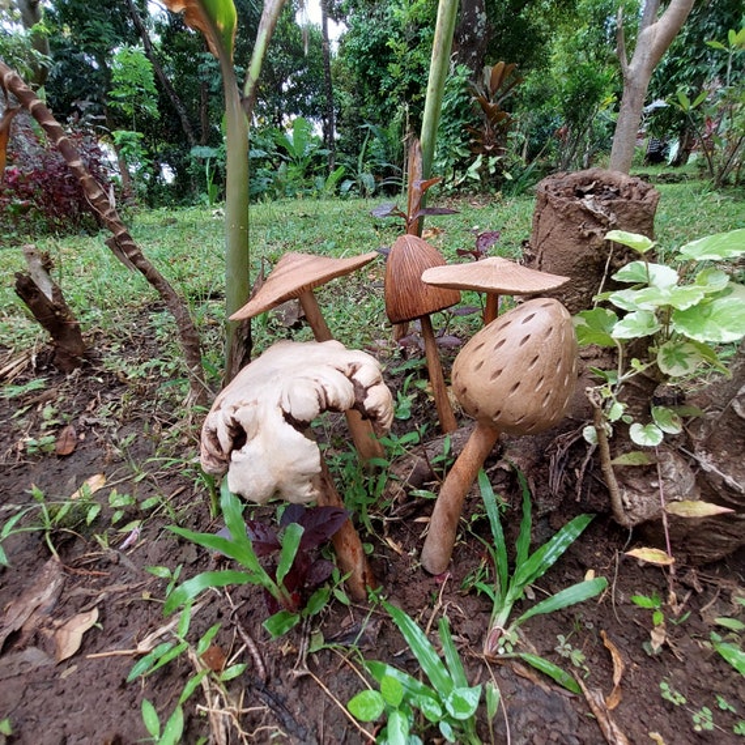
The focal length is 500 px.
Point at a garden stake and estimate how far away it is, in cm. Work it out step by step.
Pixel: (505, 400)
Endpoints: (424, 565), (554, 301)
Size in the image = √((554 - 424)² + (565 - 301)²) = 294 px
True size ≈ 28.2 cm
Depth = focal length × true size / size in the image = 500 × 28.2 / 294 = 48.0 cm
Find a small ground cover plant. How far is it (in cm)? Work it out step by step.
Pixel: (267, 541)
Endpoints: (169, 595), (328, 561)
Size in the image = √((328 - 169)² + (595 - 561)²) = 163 px
True size ≈ 17.0 cm
Depth = focal length × true size / size in the image = 500 × 17.0 / 163 = 52.1 cm
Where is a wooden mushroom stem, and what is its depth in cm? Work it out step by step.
Pixel: (350, 414)
Endpoints: (305, 293), (373, 458)
Size in the image = √((373 - 305)² + (458 - 293)²) = 178 px
True size ≈ 23.9 cm
Depth = focal length × true size / size in the image = 500 × 23.9 / 178 = 67.1 cm
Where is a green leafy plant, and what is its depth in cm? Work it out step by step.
Pixel: (524, 578)
Endpoints: (519, 473), (535, 667)
Size in the image = √((535 - 519)² + (667 - 473)²) = 195 px
True size ≈ 21.1 cm
Depth = focal length × true size / size in the image = 500 × 21.1 / 195 = 54.1 cm
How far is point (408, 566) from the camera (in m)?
0.605
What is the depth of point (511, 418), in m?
0.481
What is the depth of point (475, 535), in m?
0.625
